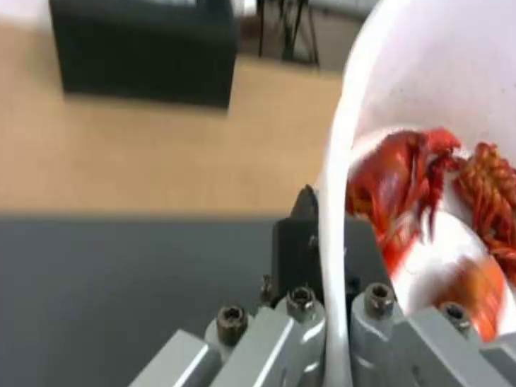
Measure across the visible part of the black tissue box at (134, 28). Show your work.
Real size ≈ 20.9 cm
Edge pixels: (52, 21), (237, 39)
Apparent size = √((237 − 52)² + (39 − 21)²) = 186 px
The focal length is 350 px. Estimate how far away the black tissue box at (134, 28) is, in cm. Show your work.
Distance = focal length × real size ÷ apparent size = 350 × 20.9 ÷ 186 = 39.3 cm
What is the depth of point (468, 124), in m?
0.222
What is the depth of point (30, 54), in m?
0.459
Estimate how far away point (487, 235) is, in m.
0.217
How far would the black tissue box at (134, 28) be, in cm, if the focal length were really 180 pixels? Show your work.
Distance = focal length × real size ÷ apparent size = 180 × 20.9 ÷ 186 = 20.2 cm
